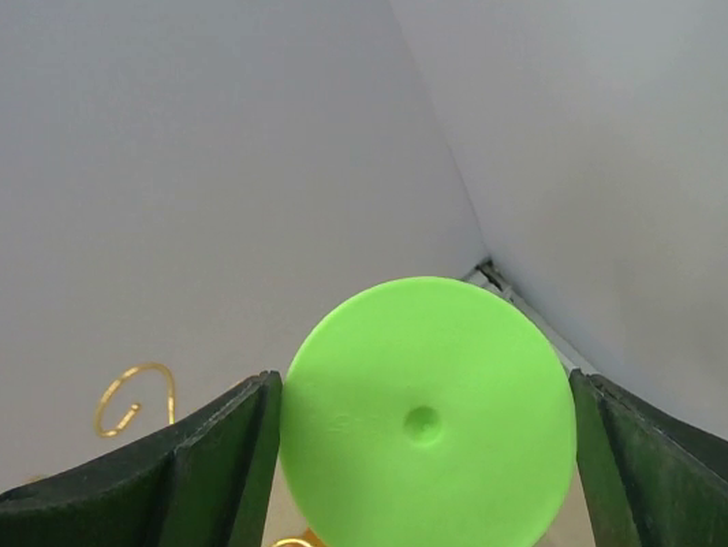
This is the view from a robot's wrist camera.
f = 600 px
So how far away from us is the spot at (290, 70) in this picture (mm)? 512 mm
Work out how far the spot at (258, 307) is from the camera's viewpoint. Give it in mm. 648 mm
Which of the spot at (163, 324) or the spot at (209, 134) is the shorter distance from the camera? The spot at (209, 134)
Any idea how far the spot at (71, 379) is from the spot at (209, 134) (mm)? 269 mm
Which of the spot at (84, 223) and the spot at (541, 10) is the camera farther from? The spot at (84, 223)
